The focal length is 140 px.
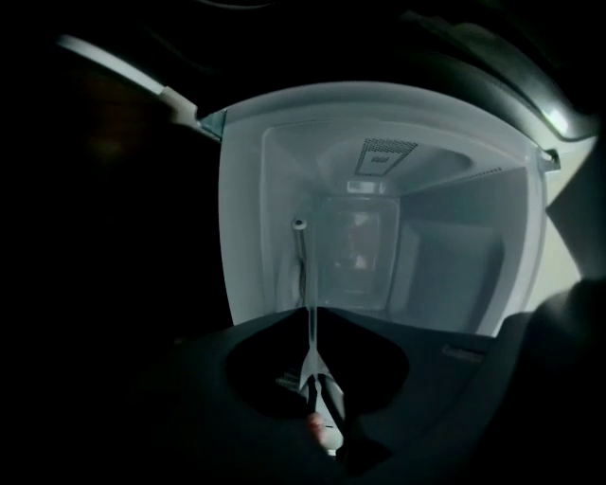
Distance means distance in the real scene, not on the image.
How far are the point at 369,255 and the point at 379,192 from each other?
0.481 ft

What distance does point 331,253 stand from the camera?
34.4 cm

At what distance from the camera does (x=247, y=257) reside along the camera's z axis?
94mm

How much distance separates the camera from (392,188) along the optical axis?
9.07 inches

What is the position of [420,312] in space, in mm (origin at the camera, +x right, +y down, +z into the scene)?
(212, 132, 206)

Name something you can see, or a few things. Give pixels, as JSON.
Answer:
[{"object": "ceiling vent", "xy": [384, 156]}, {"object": "glass turntable plate", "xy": [306, 283]}, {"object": "pale cavity walls", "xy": [455, 255]}]

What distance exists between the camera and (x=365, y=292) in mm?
346

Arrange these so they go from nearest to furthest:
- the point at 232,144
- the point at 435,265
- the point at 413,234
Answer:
the point at 232,144
the point at 435,265
the point at 413,234

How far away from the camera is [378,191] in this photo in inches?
10.13

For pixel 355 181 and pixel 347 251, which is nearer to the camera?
pixel 355 181

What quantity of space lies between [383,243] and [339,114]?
1.004 ft

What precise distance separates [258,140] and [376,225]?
0.302 metres

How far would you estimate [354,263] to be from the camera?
33.9 cm

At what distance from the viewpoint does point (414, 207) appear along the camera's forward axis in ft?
0.771

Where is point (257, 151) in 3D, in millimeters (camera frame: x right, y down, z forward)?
(-31, -57, 79)

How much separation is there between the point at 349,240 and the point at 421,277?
171mm

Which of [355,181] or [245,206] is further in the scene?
[355,181]

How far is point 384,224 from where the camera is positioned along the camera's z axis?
0.989 ft
